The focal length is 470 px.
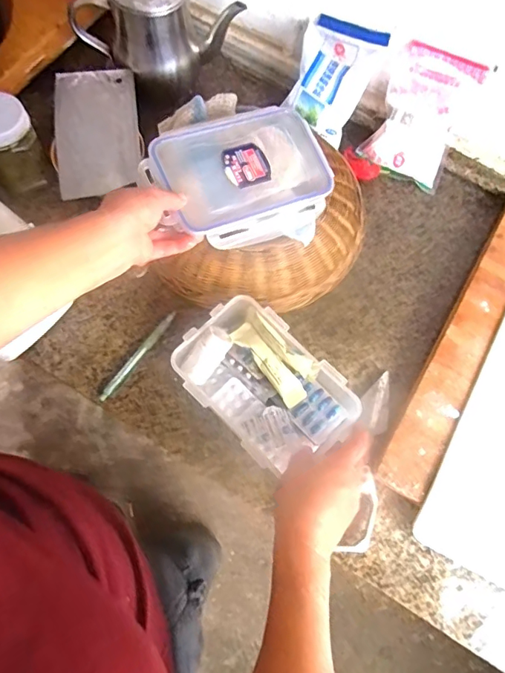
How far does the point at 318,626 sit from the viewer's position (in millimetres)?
355

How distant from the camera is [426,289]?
2.035ft

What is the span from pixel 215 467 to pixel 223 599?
0.82 metres

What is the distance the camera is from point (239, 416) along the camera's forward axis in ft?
1.75

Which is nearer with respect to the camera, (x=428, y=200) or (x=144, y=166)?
(x=144, y=166)

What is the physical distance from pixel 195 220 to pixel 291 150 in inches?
5.87

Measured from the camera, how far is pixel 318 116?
0.65 metres

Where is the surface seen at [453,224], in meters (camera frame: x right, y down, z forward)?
(0.281, -0.156, 0.661)

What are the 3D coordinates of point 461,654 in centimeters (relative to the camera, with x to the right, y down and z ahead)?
(50.1, 76.1, 113.2)

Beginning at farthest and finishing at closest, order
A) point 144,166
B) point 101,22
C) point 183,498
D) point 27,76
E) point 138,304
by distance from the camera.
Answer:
point 183,498
point 101,22
point 27,76
point 138,304
point 144,166

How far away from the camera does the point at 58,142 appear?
0.59 m

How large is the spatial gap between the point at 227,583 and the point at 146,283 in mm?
913

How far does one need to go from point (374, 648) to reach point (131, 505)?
2.211 feet

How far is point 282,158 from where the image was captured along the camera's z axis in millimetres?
546

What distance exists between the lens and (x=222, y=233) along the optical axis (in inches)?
20.12

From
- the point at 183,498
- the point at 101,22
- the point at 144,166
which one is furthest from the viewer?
the point at 183,498

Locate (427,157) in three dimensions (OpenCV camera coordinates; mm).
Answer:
(239, -244, 646)

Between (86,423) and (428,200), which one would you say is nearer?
(428,200)

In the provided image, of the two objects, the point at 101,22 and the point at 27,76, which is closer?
the point at 27,76

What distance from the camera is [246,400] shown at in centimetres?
53.3

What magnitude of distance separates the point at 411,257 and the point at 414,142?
0.15 meters

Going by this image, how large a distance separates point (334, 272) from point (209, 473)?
0.28 m

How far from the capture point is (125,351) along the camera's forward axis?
1.876ft
